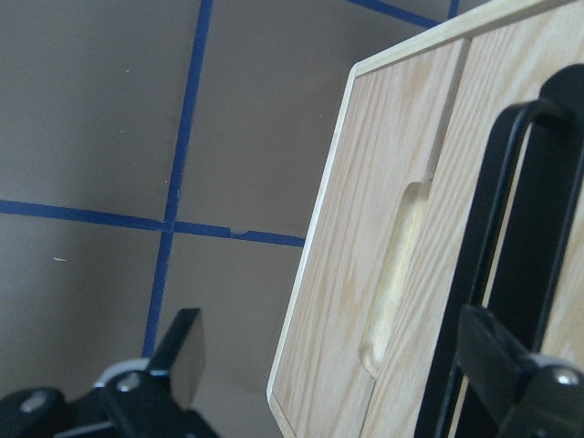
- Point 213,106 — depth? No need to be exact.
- 369 mm
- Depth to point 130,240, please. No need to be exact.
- 363 mm
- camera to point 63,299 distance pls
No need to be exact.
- 353 mm
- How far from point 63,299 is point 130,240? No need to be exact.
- 72 mm
